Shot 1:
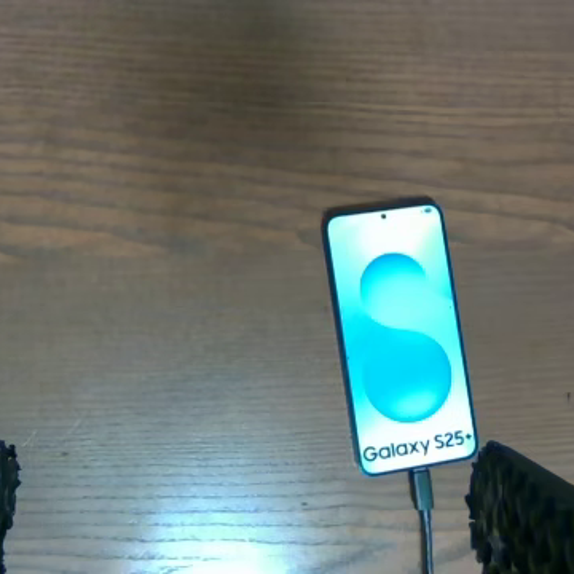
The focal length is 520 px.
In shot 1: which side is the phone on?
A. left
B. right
B. right
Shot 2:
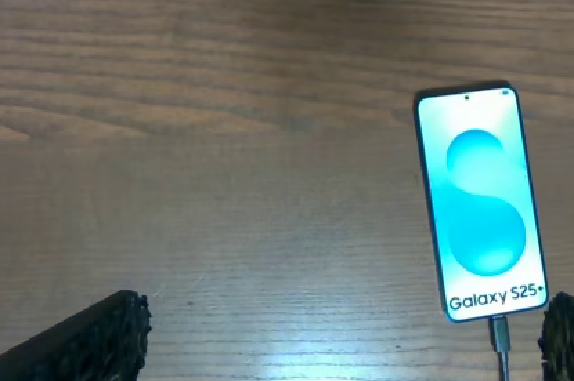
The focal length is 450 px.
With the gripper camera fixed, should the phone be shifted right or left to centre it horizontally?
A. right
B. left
B. left
